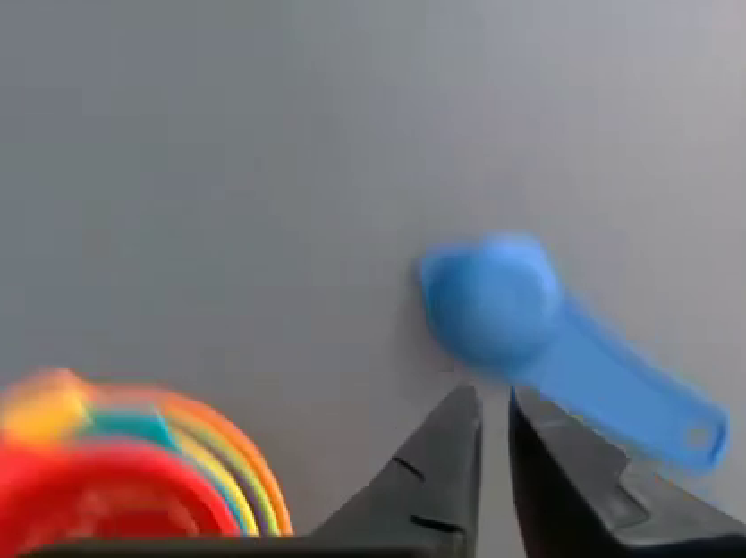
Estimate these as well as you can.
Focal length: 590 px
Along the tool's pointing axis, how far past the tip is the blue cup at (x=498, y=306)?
Close to 4.3 in.
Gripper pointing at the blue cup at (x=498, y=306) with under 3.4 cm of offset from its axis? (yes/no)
yes
